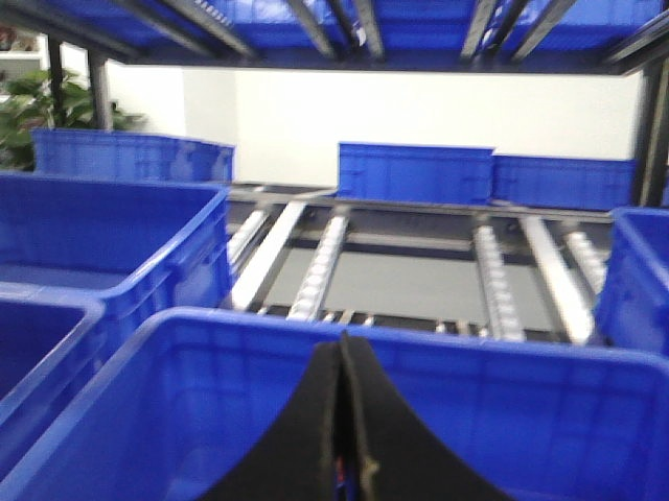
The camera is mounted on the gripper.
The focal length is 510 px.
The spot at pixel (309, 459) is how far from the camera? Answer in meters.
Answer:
approximately 0.070 meters
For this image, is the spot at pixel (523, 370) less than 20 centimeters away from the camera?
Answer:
no
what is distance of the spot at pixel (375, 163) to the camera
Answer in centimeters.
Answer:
approximately 147.9 centimeters
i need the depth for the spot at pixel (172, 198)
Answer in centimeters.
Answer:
approximately 77.9 centimeters
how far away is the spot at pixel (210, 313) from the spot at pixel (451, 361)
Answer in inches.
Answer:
approximately 8.3 inches
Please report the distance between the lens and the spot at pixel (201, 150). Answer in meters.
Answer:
approximately 1.803 meters
